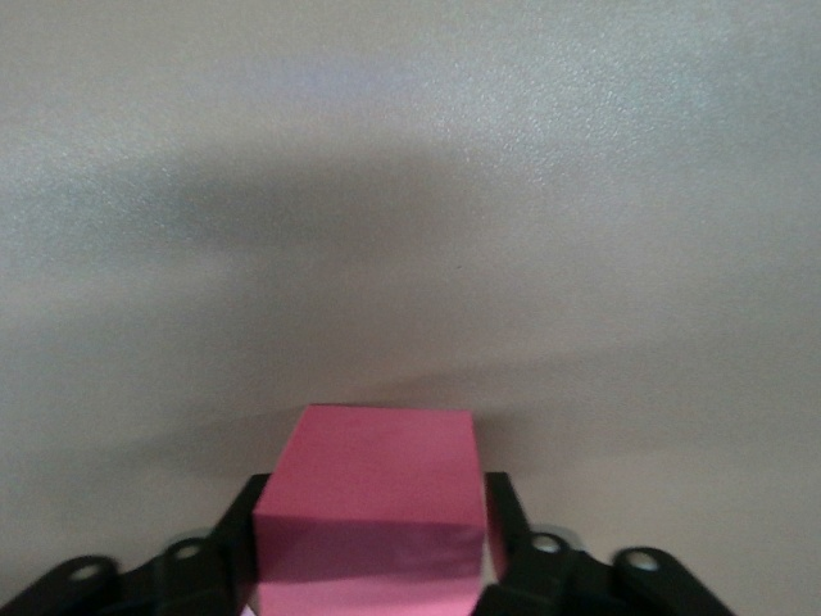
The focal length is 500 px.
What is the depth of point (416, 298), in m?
0.17
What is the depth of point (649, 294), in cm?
16.3
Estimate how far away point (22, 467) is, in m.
0.19
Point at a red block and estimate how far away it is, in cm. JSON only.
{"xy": [368, 513], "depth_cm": 12.6}
